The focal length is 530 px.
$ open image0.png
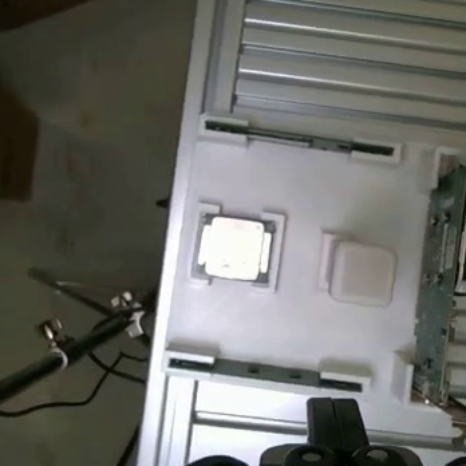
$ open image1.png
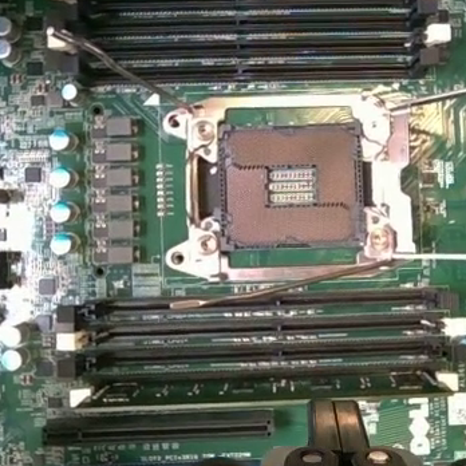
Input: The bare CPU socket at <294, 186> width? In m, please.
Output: 0.058 metres
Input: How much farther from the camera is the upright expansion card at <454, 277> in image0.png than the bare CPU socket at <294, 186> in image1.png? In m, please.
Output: 0.094 metres
